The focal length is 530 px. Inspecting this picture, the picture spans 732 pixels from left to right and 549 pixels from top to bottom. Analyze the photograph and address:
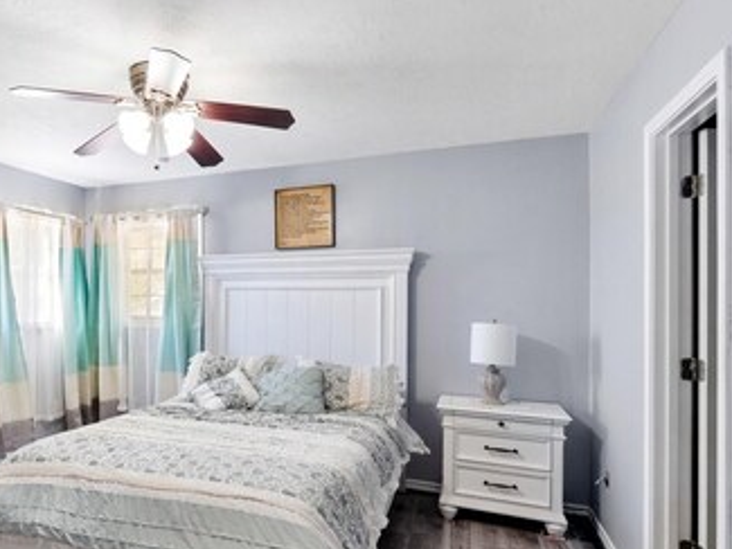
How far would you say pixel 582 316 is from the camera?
12.6 ft

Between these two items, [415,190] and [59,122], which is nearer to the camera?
[59,122]

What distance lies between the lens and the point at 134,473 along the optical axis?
1.92 m

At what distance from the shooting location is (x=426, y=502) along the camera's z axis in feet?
12.2

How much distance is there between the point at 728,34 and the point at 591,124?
1.83 m

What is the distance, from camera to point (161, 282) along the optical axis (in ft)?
14.2

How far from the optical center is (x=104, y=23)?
190 cm

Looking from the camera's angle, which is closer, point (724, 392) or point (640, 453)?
point (724, 392)

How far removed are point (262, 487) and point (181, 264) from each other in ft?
8.90

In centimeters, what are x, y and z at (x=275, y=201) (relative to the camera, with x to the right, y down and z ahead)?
(-76, -58, 420)

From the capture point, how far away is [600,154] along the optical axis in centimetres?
358

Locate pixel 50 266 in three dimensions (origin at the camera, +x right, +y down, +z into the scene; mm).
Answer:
(-2681, -72, 3987)

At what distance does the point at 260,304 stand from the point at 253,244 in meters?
0.52

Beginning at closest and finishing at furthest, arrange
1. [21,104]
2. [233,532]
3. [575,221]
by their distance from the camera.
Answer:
1. [233,532]
2. [21,104]
3. [575,221]

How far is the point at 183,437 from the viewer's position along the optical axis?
7.96 ft

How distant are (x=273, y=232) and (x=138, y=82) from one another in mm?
2168

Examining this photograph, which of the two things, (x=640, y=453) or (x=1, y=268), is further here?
(x=1, y=268)

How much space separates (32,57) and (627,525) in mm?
3516

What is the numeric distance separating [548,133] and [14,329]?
4.02 m

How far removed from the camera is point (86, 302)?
14.0ft

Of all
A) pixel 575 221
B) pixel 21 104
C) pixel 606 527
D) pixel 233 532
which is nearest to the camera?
pixel 233 532

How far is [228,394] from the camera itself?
10.6 feet

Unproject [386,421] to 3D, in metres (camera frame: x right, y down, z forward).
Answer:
(0.07, 0.88, 3.24)
